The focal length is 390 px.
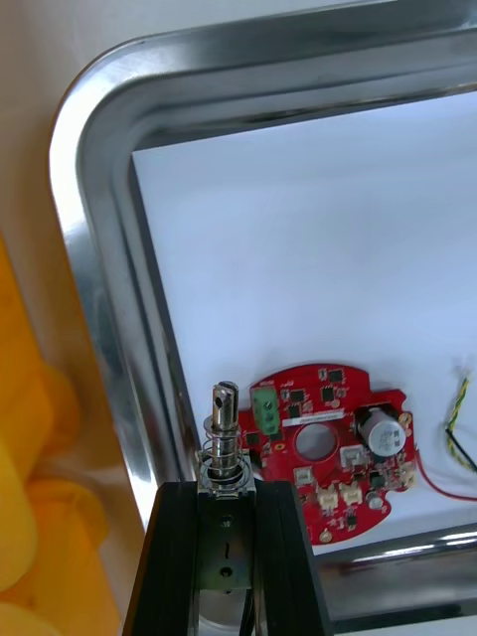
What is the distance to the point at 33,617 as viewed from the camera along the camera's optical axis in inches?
5.00

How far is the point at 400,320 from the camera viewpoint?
0.170 metres

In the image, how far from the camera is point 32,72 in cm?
13.9

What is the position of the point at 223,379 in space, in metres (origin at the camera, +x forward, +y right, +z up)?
(0.174, -0.003, -0.031)

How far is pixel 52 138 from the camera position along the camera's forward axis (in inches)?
4.61

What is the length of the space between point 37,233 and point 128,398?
7.6 centimetres

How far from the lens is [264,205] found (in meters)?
0.153

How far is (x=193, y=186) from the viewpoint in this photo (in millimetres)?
149

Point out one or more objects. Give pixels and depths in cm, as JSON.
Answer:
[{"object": "metal tray", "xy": [97, 249], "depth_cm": 12.9}, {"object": "red circuit board", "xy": [329, 452], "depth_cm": 18.1}]

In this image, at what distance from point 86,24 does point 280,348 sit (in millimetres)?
142

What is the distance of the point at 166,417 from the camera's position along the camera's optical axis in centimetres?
16.9

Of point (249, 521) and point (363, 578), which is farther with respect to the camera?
point (363, 578)

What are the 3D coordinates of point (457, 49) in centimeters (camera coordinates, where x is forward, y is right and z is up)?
(11.9, 7.1, 8.0)

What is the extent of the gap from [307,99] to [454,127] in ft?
0.196

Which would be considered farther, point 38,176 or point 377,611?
point 377,611

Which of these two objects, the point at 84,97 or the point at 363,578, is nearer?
the point at 84,97

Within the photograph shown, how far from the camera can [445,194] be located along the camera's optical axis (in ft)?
0.508

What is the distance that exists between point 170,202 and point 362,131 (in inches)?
3.05
